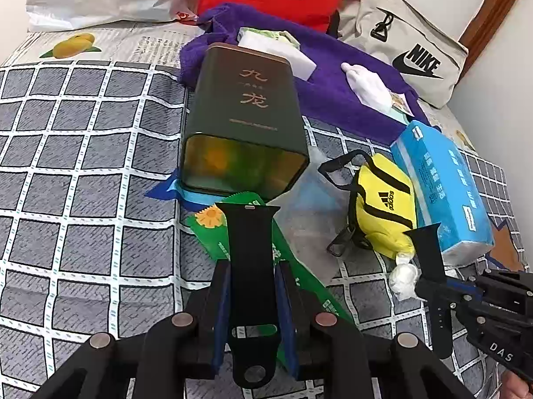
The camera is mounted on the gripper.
Could a parallel gripper set to 200 mm close around the dark tin box? (yes/no)
=> yes
In the actual world, the dark tin box at (244, 123) is how far from the Nike bag at (406, 44) in mm?
=> 441
